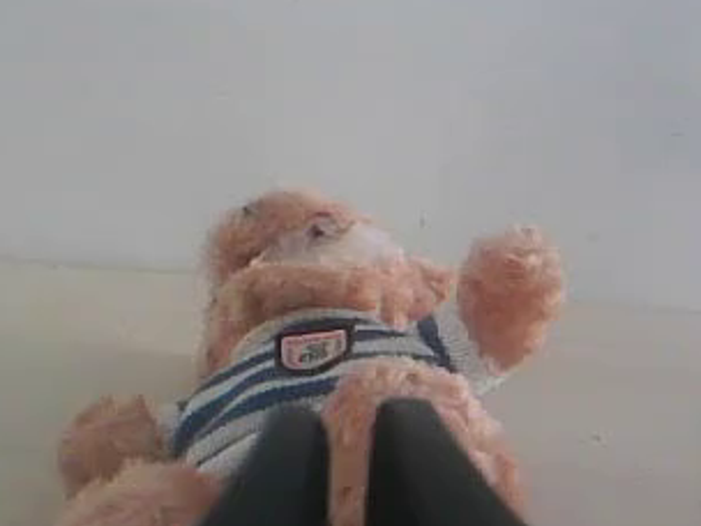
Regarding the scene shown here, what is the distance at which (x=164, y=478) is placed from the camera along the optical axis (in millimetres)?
331

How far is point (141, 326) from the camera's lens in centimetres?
63.9

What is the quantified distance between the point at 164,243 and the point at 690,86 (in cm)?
33.1

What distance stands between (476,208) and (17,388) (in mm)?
294

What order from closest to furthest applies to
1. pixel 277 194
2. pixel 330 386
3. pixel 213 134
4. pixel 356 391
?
pixel 356 391 < pixel 330 386 < pixel 277 194 < pixel 213 134

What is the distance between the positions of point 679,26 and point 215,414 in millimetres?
374

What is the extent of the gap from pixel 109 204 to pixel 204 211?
0.057 m

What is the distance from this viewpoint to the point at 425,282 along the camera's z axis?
0.535m

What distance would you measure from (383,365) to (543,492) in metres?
0.237

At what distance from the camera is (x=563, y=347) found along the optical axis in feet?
2.216

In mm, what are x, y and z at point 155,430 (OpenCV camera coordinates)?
(-78, 67, 459)

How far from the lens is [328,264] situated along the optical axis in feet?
1.618

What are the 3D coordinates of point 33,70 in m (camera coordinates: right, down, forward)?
(-0.181, -0.110, 0.646)

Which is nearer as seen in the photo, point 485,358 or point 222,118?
point 485,358

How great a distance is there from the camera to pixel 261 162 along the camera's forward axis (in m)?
0.680

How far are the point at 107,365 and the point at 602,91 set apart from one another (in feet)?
1.066

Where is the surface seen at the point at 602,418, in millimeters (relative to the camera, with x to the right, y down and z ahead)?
(133, 82, 602)

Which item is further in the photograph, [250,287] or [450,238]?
[450,238]

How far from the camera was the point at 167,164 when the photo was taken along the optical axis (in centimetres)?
67.8

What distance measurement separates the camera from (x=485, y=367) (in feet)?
1.496

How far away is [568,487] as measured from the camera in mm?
536

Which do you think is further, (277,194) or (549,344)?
(549,344)

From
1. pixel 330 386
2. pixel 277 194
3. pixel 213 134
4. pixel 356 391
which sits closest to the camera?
pixel 356 391
